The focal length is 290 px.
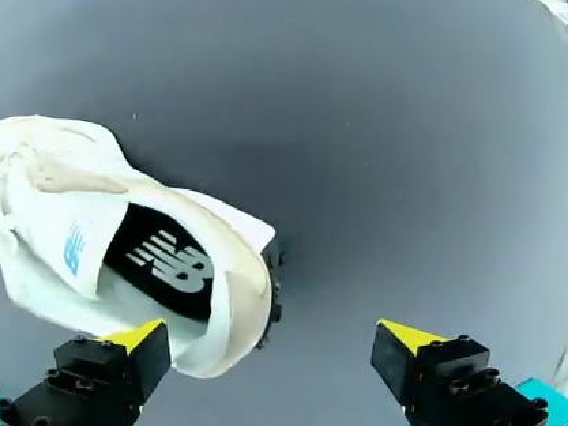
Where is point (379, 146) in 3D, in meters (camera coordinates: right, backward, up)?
(0.077, -0.220, 0.054)

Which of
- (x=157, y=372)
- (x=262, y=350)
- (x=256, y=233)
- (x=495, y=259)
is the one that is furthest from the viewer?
(x=495, y=259)

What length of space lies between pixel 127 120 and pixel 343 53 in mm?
187

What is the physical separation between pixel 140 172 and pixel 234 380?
188mm

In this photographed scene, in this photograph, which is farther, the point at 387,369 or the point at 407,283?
the point at 407,283

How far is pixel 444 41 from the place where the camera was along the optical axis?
0.742 ft

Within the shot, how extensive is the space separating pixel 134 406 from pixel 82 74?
260mm

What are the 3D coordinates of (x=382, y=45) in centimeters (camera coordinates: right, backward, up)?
(9.0, -21.8, 15.1)

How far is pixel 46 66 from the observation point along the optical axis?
0.183 metres

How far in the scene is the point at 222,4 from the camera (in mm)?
201

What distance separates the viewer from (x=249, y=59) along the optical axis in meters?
0.206

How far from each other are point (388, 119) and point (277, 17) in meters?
0.130

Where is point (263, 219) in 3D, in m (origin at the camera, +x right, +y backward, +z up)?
(-0.015, -0.211, -0.005)

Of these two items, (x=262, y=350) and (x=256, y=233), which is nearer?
(x=256, y=233)

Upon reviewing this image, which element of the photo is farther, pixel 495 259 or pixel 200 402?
pixel 495 259

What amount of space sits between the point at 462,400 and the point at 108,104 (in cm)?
27.4

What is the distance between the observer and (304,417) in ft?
0.724

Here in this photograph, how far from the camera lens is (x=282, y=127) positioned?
211 millimetres

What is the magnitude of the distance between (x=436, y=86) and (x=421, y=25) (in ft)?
0.236

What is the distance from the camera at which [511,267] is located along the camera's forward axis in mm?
241

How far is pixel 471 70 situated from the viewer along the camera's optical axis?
23.1cm

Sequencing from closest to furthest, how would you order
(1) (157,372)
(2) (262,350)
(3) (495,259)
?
(1) (157,372)
(2) (262,350)
(3) (495,259)

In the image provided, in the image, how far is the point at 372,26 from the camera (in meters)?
0.216
